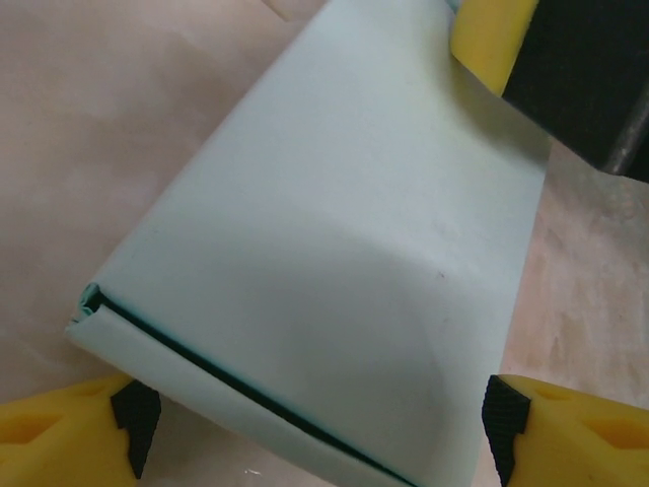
1. How far away does the paper box at (335, 254) sit from the point where this was shot? [centimeters] Format: JSON
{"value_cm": 9}
2. What's the range from the camera to the surface at (316, 422)? [centimeters] Format: JSON
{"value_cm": 8}
3. What's the straight distance from the paper box at (335, 254) over to the surface at (539, 99)? [centimeters] Format: JSON
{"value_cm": 7}
4. Is it the surface at (42, 276) or the surface at (94, 456) that's closer to the camera? Format: JSON
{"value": "surface at (94, 456)"}
5. how far between the surface at (316, 422) and the surface at (256, 262)
[centimeters] Format: JSON
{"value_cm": 3}
6. What distance is the surface at (24, 278) from the camera at? [centimeters] Format: JSON
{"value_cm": 9}
7. depth check: the surface at (539, 99) vs the surface at (256, 262), which is farther
Format: JSON
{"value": "surface at (539, 99)"}
8. Is the gap between the camera and the surface at (333, 80) smaller than 20 centimetres? Format: JSON
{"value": true}
